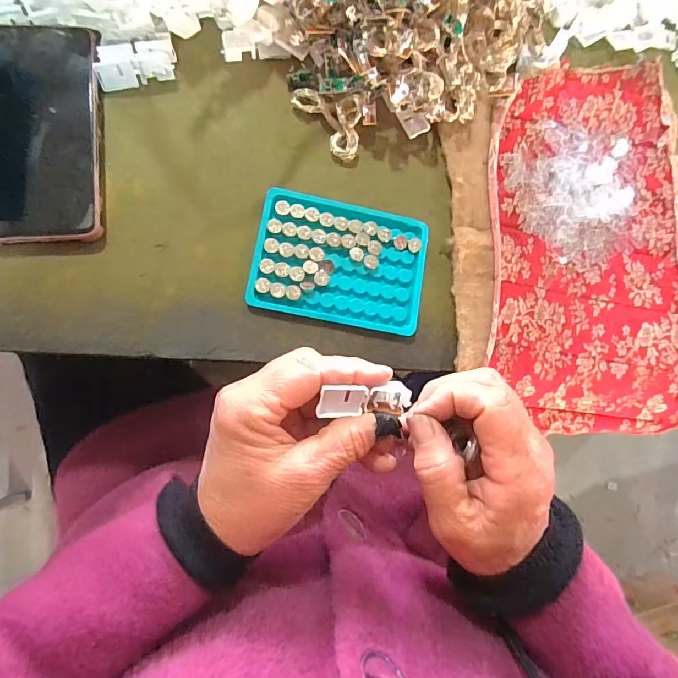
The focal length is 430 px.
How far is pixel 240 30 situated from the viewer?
12.88 inches

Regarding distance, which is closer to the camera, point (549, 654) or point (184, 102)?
point (549, 654)

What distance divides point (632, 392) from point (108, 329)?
41.6 cm

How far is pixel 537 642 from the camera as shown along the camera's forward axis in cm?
25.2

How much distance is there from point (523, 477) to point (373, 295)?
17.0 centimetres

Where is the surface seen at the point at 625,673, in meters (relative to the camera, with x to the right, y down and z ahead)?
(0.160, 0.186, 0.246)

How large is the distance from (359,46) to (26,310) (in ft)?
1.011

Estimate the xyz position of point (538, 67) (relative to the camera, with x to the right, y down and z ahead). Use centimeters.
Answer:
(17.5, -23.9, 38.0)

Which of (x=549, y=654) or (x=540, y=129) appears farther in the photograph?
(x=540, y=129)

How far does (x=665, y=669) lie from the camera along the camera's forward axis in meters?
0.257

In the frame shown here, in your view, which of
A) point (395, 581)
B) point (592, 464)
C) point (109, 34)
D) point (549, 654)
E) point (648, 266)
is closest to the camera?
point (549, 654)

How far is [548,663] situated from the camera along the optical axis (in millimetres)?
251

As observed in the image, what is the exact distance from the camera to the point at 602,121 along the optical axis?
0.391 meters

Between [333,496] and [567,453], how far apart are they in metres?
0.901

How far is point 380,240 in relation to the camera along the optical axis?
0.340 m

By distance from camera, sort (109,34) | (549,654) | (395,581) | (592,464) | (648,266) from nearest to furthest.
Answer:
(549,654) → (395,581) → (109,34) → (648,266) → (592,464)

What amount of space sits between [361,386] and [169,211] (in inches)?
8.15

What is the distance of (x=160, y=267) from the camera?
0.323 m

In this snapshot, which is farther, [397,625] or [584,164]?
[584,164]

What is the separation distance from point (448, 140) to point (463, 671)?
14.57 inches

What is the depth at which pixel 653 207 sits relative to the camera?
38.3 cm

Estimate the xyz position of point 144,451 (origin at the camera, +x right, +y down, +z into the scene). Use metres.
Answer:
(-0.188, 0.108, 0.420)

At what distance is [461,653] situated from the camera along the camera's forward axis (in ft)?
0.802
